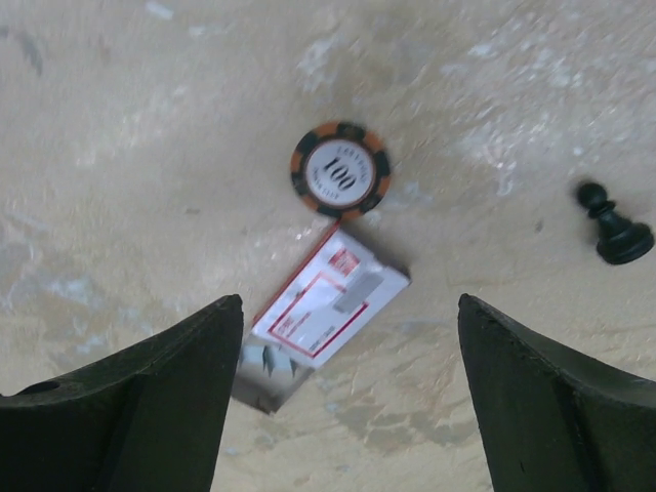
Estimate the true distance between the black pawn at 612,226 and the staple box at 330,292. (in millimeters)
around 116 millimeters
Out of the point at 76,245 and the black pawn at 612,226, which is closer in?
the black pawn at 612,226
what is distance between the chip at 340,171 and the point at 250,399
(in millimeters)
around 141 millimeters
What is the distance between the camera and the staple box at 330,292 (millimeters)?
around 194 millimeters
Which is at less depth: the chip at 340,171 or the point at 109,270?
the chip at 340,171
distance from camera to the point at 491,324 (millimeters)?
around 112 millimeters
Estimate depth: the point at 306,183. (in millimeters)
around 181 millimeters
